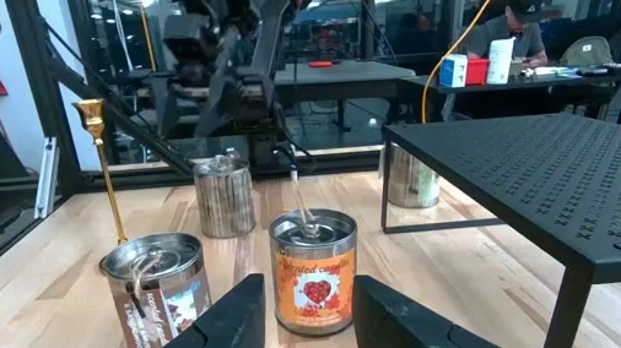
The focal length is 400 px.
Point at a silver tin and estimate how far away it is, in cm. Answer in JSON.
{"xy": [222, 175], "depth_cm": 51.3}
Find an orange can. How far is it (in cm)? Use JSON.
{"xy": [314, 245], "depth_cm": 31.3}
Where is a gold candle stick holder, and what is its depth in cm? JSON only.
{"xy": [91, 105], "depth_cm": 40.7}
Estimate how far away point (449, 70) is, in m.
2.217
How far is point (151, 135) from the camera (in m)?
0.770
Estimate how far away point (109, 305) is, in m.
0.417
